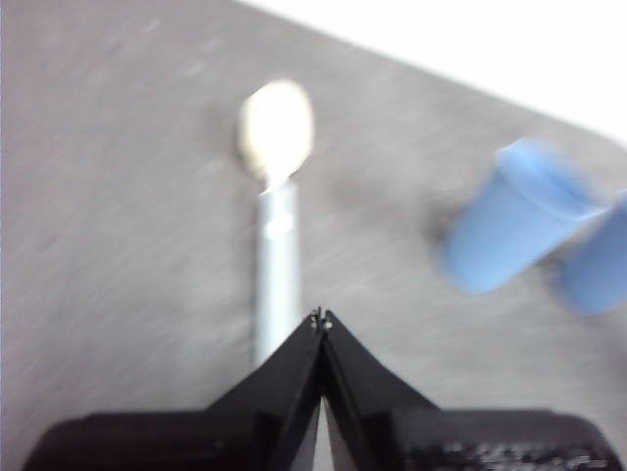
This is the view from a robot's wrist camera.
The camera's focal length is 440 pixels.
From the camera's view, to catch the cup near (534, 200) before it topples sideways into the handle near (279, 314), put the support on its right or left side?
left
If this photo were turned upside down, would the handle near (279, 314) show up to the right or left of the cup near (534, 200)?
right
